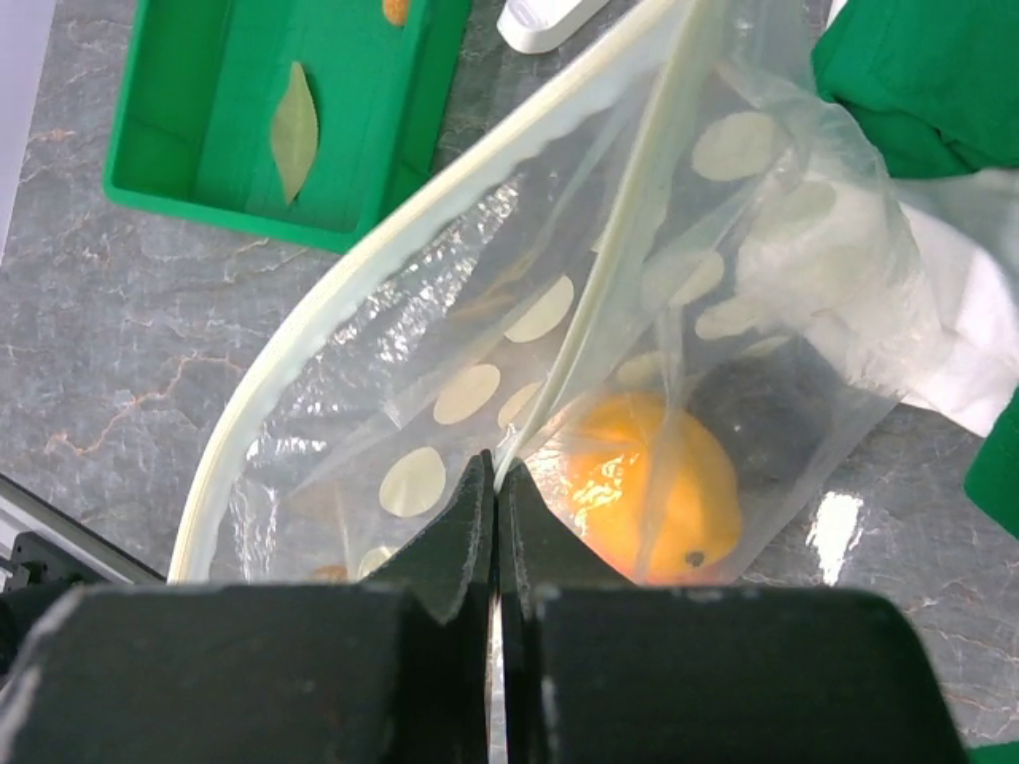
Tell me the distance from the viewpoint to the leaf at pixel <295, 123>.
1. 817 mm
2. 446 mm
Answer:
2
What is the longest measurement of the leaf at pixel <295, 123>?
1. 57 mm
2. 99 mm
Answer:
2
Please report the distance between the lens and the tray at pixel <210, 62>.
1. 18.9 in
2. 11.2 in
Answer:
1
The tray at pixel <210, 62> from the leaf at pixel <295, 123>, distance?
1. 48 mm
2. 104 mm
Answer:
2
